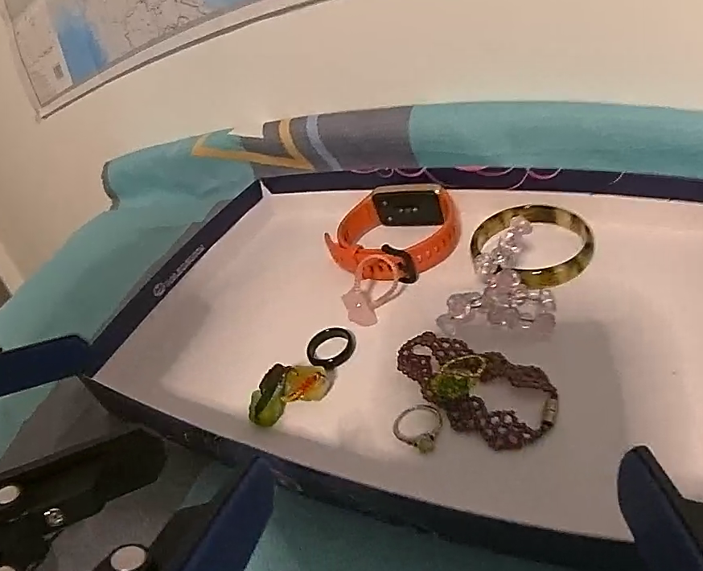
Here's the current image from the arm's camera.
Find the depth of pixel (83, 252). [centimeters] 45.9 cm
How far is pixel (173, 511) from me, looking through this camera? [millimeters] 182 mm
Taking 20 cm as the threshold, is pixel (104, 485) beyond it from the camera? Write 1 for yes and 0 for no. 0
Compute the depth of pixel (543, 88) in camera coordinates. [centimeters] 28.4 cm
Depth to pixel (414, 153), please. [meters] 0.340 m
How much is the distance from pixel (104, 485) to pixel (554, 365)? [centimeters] 16.1 cm
